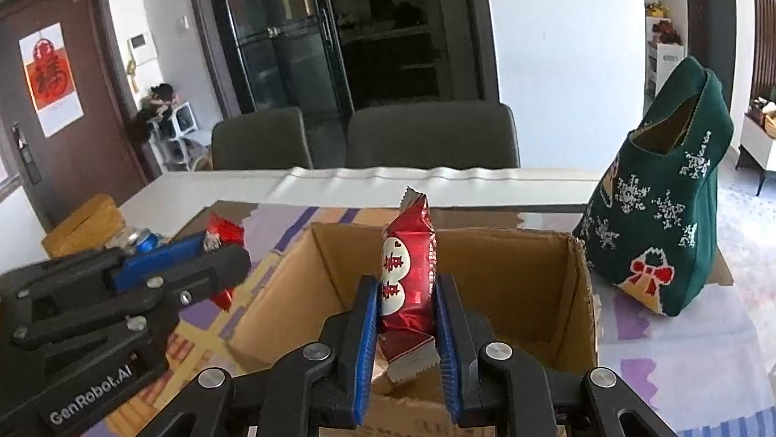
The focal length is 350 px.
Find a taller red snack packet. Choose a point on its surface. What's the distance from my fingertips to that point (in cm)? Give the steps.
Where the fingertips would meet: at (408, 286), depth ≈ 12.9 cm
Taller red snack packet: at (407, 249), depth ≈ 11.5 cm
Forward = object depth − fingertip depth = 11.5 − 12.9 = -1.4 cm
Right of the fingertips ≈ 0.0 cm
Down from the fingertips ≈ -1.7 cm
Straight-line distance = √(forward² + right² + down²) = √((-1.4)² + 0.0² + (-1.7)²) = 2.2 cm
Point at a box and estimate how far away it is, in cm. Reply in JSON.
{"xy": [528, 279], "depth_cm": 27.2}
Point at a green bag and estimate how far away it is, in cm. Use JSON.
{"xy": [647, 223], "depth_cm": 27.8}
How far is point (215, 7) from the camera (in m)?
1.56
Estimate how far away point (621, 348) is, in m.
0.28
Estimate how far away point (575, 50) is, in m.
1.11
